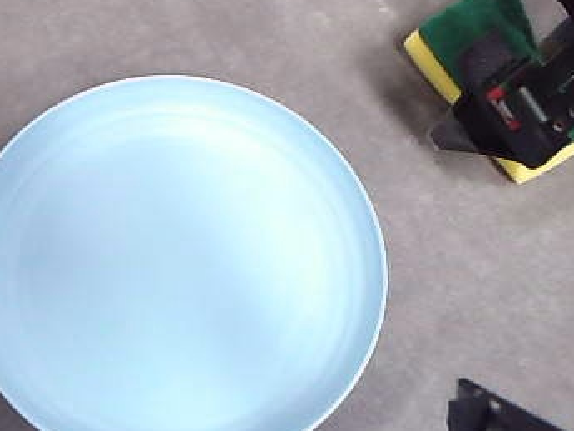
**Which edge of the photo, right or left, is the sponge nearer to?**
right

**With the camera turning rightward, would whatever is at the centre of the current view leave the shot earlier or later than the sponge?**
earlier

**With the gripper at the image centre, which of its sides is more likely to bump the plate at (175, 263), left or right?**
left

